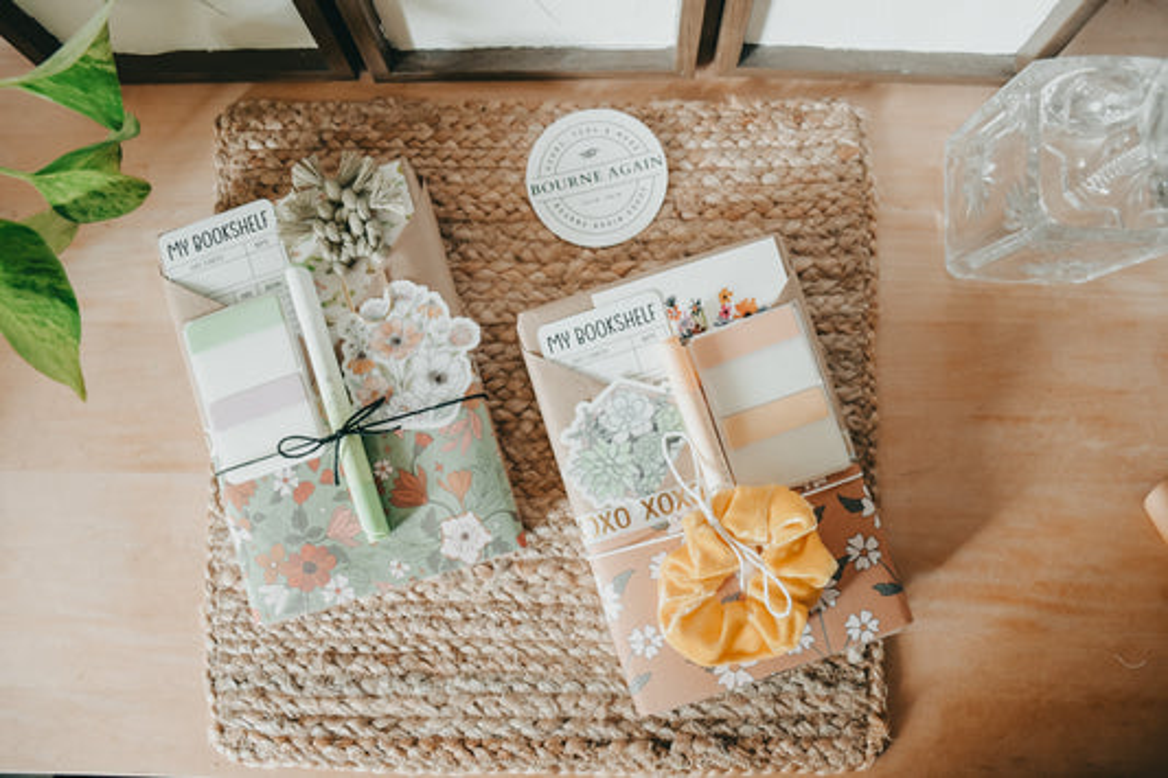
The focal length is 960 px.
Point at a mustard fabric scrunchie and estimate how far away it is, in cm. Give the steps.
Location: (719, 562)
Edges: (684, 656), (803, 498)
Size in pixels = √((803 - 684)² + (656 - 498)²) = 198 px
True size ≈ 8.8 cm
Depth = focal length × true size / size in pixels = 960 × 8.8 / 198 = 42.7 cm
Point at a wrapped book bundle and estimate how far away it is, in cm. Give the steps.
Location: (713, 476)
Edges: (647, 275), (774, 669)
Size in pixels = √((774 - 647)² + (669 - 275)²) = 414 px
True size ≈ 20.2 cm
Depth = focal length × true size / size in pixels = 960 × 20.2 / 414 = 46.8 cm
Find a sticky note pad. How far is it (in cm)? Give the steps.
Location: (250, 386)
Edges: (237, 303), (261, 474)
Size in pixels = √((261 - 237)² + (474 - 303)²) = 173 px
True size ≈ 8.6 cm
Depth = focal length × true size / size in pixels = 960 × 8.6 / 173 = 47.7 cm
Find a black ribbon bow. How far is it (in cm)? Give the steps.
Location: (347, 430)
Edges: (215, 474), (485, 393)
Size in pixels = √((485 - 215)² + (474 - 393)²) = 282 px
True size ≈ 13.9 cm
Depth = focal length × true size / size in pixels = 960 × 13.9 / 282 = 47.3 cm
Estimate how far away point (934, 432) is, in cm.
51.2
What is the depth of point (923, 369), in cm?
51.5
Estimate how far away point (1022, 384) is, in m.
0.513
